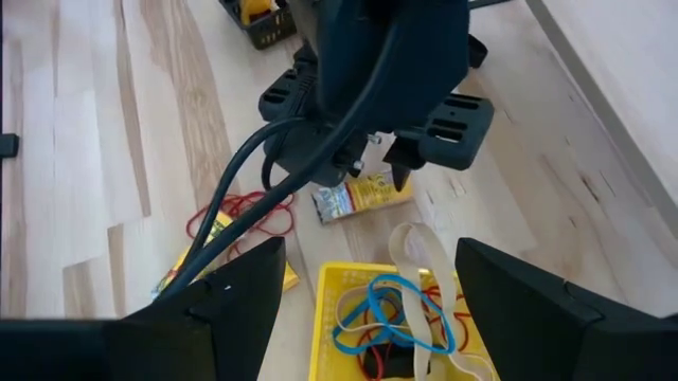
how far away is the spot at pixel 37,193 from the camera in this shot
[m] -> Maybe 0.348m.
Camera distance of the spot at pixel 656,32, in m? -> 0.235m or so.
what is distance of the yellow tray at 339,286 to the camera
[m] -> Its depth is about 0.300m.
Which is further off, the spot at pixel 128,89 or the spot at pixel 103,274? -> My answer is the spot at pixel 128,89.
Tell me the distance from the viewpoint to the spot at pixel 238,302. [m] -> 0.069m from the camera.
